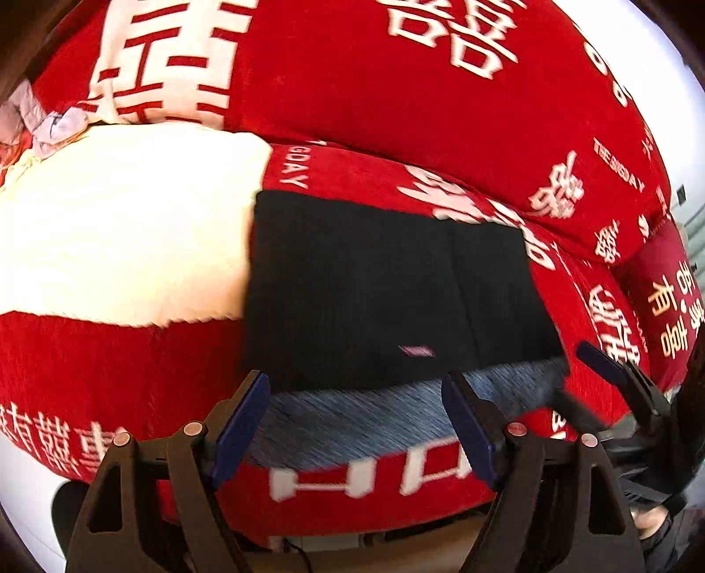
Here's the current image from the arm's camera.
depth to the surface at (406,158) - 17.3 inches
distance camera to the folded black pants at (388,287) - 8.3 inches
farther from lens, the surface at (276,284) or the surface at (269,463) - the surface at (276,284)
